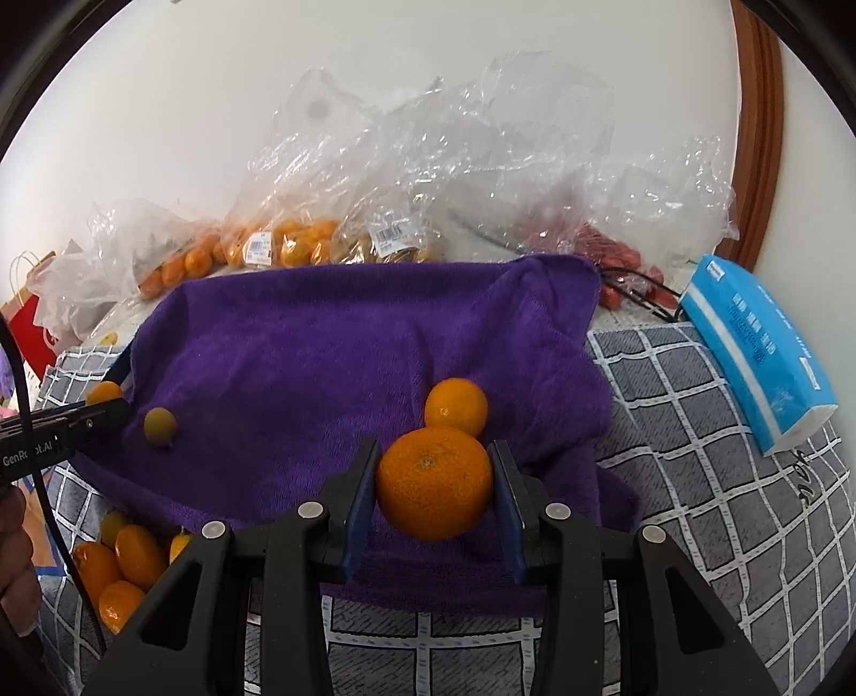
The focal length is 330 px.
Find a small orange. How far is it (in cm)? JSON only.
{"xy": [456, 406], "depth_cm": 14.9}
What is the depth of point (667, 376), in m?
0.18
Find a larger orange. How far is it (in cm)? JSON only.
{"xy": [435, 482], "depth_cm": 9.2}
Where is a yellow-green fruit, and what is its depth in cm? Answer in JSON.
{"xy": [159, 426], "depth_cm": 15.1}
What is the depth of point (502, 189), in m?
0.23
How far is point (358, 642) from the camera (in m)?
0.10
